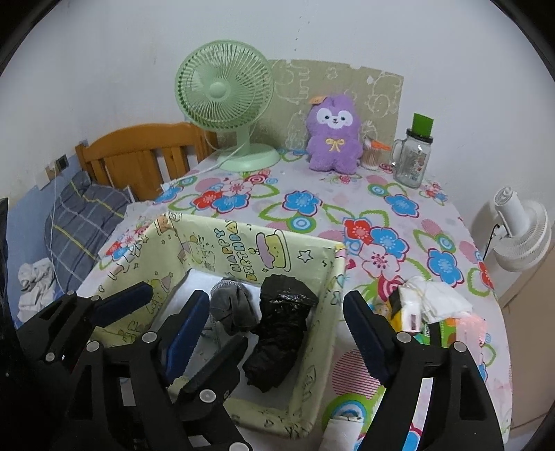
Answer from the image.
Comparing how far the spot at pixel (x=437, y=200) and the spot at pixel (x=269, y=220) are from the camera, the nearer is the spot at pixel (x=269, y=220).
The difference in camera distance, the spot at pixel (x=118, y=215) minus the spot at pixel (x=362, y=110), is 9.4 inches.
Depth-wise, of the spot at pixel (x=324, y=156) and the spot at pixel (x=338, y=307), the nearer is the spot at pixel (x=338, y=307).
